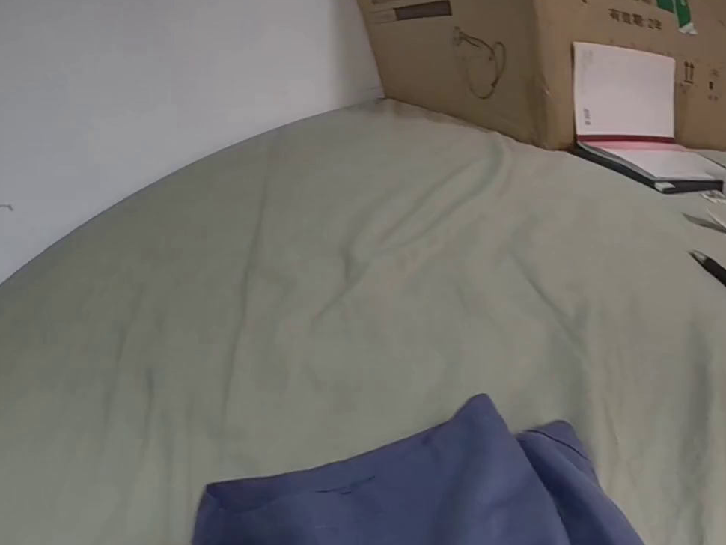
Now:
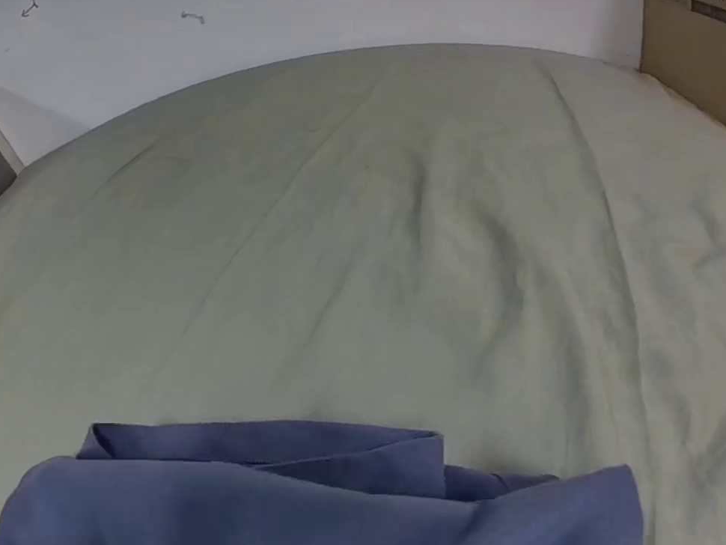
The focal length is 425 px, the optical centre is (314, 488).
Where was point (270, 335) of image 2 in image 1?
[38, 512]
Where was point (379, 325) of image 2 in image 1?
[83, 487]
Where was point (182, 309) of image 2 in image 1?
[2, 505]
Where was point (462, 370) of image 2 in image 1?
[117, 501]
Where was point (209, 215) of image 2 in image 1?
[14, 425]
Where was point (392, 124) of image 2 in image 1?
[123, 294]
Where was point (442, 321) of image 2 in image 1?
[111, 471]
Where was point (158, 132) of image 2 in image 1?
out of view
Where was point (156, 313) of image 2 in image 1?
out of view
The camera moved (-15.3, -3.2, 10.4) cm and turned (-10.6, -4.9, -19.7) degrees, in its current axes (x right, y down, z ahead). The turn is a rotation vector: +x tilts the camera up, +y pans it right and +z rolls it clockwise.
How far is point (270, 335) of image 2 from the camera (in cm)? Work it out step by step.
In image 1: (38, 512)
Lens distortion: too large to triangulate
Estimated depth ≈ 18.9 cm
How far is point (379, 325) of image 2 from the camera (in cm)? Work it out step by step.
In image 1: (83, 487)
Lens distortion: too large to triangulate
Estimated depth ≈ 17.7 cm
